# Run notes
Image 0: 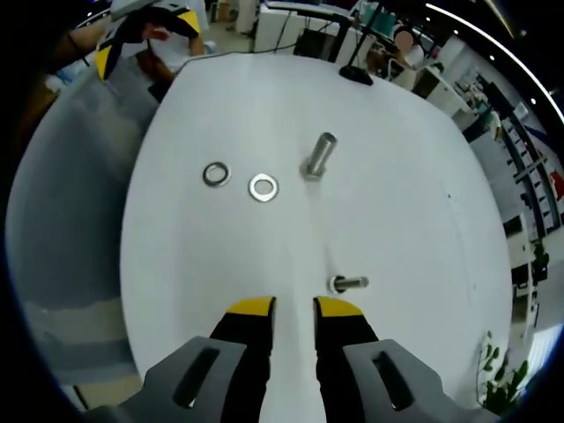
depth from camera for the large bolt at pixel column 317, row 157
20.3cm
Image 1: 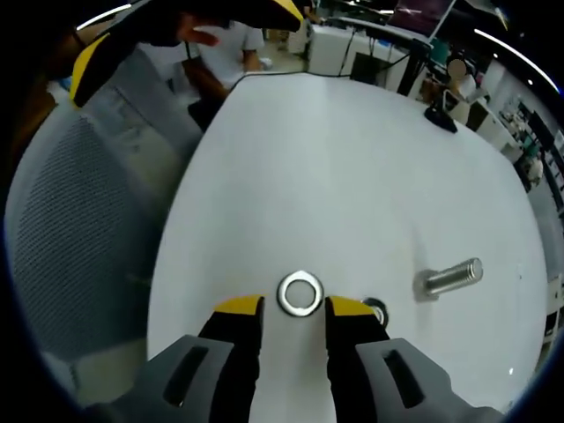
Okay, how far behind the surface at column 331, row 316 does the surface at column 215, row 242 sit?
6.6cm
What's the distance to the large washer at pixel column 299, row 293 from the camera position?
13.0cm
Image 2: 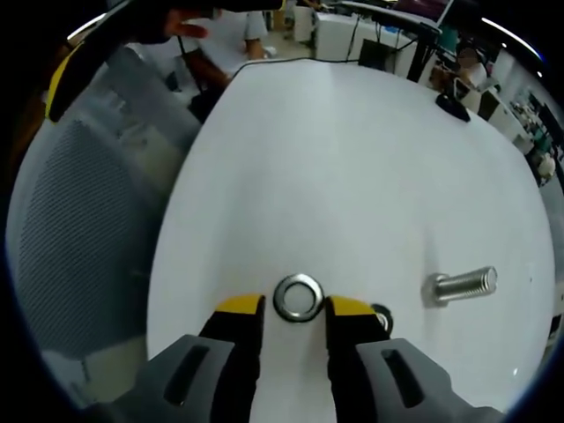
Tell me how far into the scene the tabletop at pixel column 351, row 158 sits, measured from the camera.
17.2cm
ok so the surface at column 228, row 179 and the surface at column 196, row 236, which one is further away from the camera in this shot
The surface at column 228, row 179
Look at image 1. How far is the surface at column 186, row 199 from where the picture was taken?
16.4cm
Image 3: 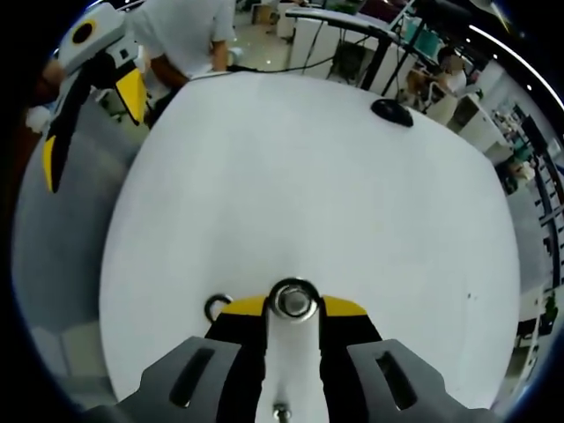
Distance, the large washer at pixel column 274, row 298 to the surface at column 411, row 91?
231.5cm
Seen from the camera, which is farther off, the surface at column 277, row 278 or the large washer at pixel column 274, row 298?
The surface at column 277, row 278
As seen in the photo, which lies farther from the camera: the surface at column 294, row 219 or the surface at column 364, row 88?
The surface at column 364, row 88
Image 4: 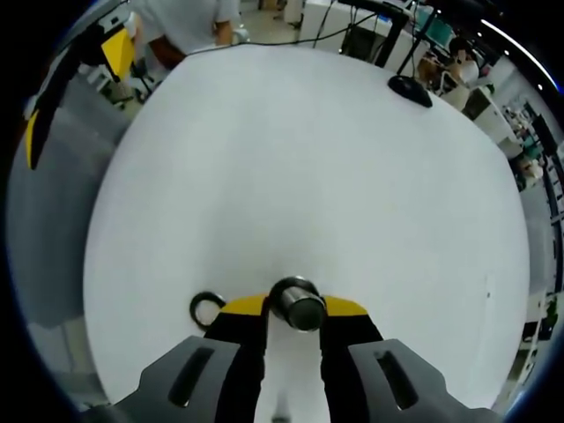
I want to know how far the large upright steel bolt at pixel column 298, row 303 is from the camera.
7.6cm
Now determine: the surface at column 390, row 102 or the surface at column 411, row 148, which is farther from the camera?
The surface at column 390, row 102
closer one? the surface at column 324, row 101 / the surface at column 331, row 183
The surface at column 331, row 183
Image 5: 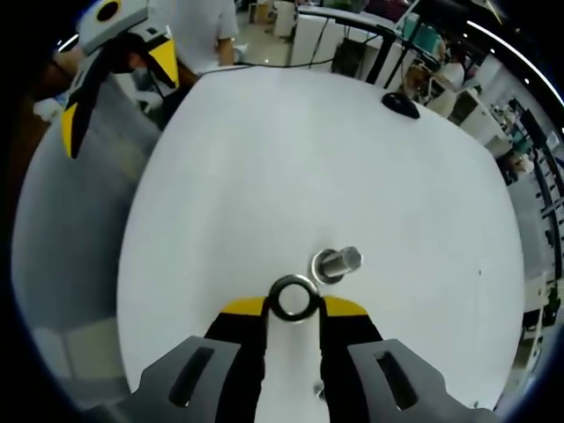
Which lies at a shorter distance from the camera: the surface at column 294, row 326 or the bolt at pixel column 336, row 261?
The bolt at pixel column 336, row 261
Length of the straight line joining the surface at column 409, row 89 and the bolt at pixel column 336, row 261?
233.3cm
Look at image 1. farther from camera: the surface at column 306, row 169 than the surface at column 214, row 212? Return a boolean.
True
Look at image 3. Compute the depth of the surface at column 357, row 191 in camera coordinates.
23.5cm
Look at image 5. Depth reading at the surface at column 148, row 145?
22.2cm
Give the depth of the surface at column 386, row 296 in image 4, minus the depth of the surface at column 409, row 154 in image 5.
-13.2cm
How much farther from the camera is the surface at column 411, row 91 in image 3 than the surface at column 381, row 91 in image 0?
95.7cm
